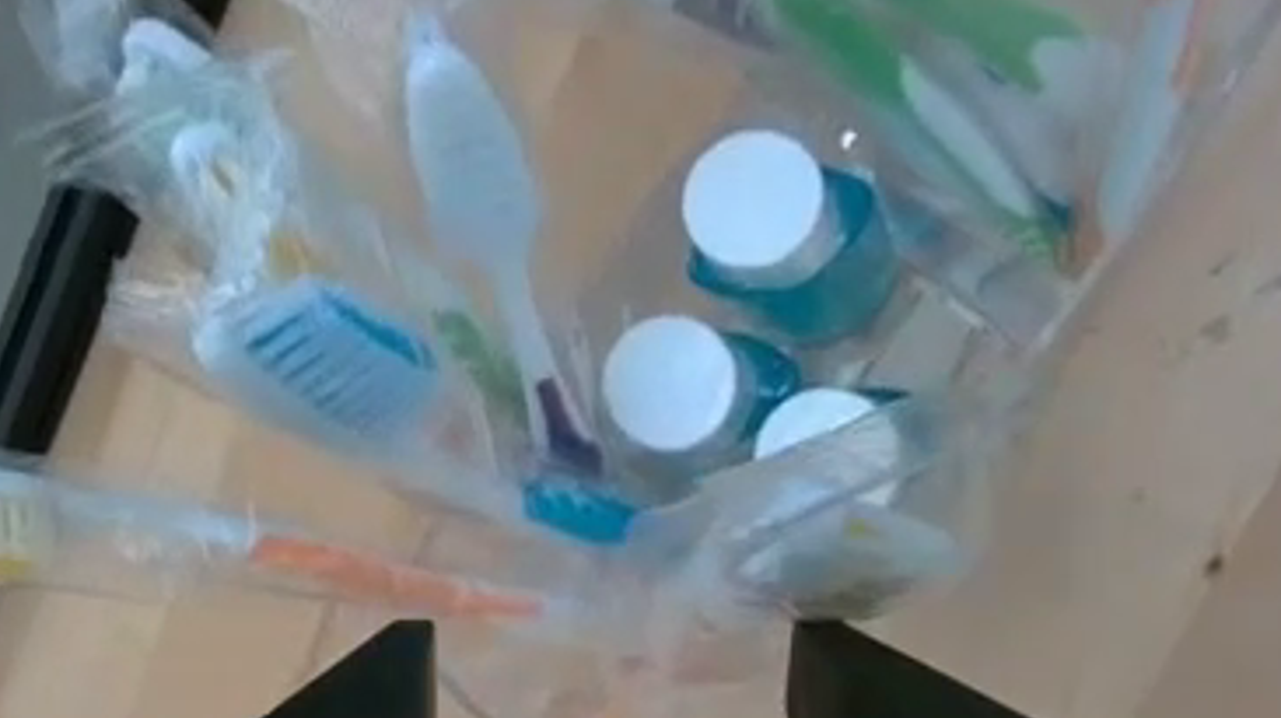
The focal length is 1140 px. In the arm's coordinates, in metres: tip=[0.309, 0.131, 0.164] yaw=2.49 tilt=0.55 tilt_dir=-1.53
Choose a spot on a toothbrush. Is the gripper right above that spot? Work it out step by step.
Toothbrush: at (1167, 57)
Going straight down, the gripper lands at: (812, 583)
Offset right in the image: about 0.078 m
Offset up in the image: about 0.112 m
Image right, in the arm's axes = (cos(yaw), sin(yaw)) = (cos(2.49), sin(2.49)) = (-0.795, 0.606)
Image up, in the arm's axes = (-sin(yaw), cos(yaw)) = (-0.606, -0.795)
Move = offset right * image right + offset up * image up = 0.078 * (-0.795, 0.606) + 0.112 * (-0.606, -0.795) = (-0.130, -0.042) m
New position = tip + move = (0.309, 0.131) + (-0.130, -0.042) = (0.179, 0.089) m
Length of the move = sqrt((-0.130)^2 + (-0.042)^2) = 0.137 m
Lined up (within 0.02 m)? 0.137 >= 0.02, so no
